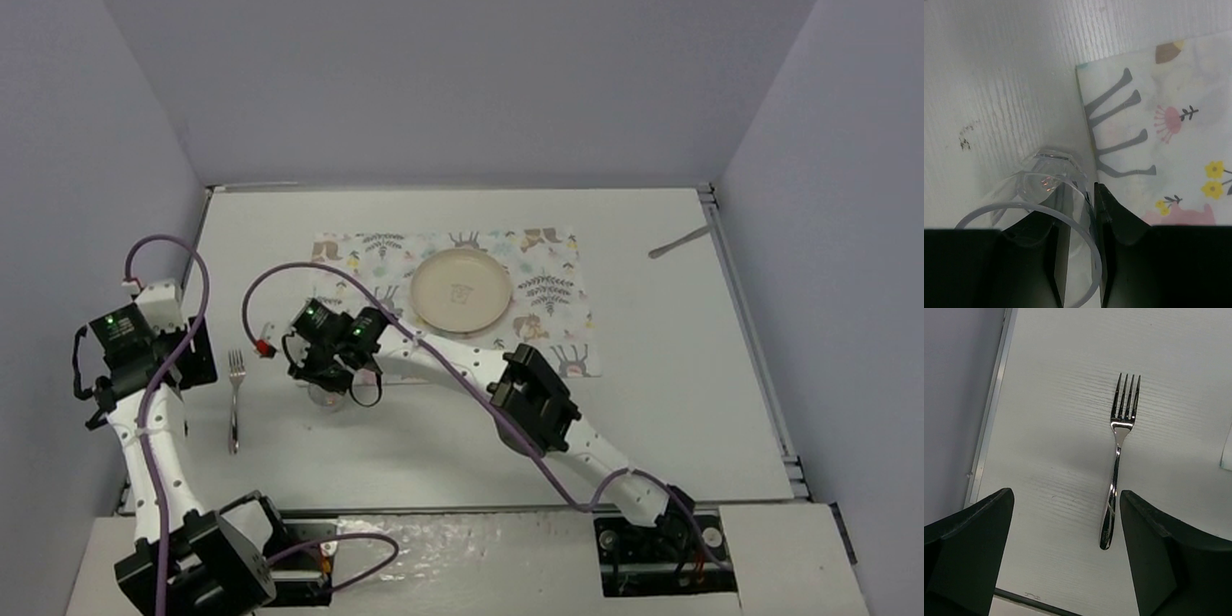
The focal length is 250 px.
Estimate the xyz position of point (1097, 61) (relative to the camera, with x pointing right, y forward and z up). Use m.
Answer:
(0.012, 0.152, 0.056)

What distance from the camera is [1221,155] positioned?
0.556 feet

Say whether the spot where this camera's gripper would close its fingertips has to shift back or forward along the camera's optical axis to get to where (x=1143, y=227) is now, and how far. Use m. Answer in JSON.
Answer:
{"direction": "back", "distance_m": 0.070}

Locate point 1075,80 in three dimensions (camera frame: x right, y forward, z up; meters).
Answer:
(-0.002, 0.155, 0.045)

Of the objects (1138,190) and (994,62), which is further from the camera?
(1138,190)

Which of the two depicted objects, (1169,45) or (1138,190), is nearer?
(1169,45)

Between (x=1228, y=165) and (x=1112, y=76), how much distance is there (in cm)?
10.1

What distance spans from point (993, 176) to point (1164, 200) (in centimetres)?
11.8

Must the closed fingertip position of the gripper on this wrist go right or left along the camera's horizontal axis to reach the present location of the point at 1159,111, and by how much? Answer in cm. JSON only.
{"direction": "right", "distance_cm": 5.0}

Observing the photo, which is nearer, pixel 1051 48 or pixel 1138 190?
pixel 1051 48

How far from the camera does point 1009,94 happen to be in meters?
0.157

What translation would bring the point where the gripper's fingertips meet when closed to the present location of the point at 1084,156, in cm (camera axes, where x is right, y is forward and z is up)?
(0.2, 1.8, 1.9)

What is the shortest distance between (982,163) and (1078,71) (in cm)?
8.6

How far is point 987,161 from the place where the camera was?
0.167m

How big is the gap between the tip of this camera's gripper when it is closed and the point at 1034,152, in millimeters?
41

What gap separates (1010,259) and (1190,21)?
6.45 inches

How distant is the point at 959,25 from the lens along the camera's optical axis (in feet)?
0.479

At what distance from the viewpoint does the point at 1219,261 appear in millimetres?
31

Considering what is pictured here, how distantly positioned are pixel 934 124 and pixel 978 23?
0.222 ft

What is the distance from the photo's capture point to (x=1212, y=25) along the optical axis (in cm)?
14.9

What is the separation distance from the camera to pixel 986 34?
0.484 feet

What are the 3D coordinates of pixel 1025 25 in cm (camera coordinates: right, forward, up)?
(-3.1, 14.7, 7.5)

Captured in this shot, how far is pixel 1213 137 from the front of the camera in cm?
16.6

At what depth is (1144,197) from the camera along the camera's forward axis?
17.6 cm

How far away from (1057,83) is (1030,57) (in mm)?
22
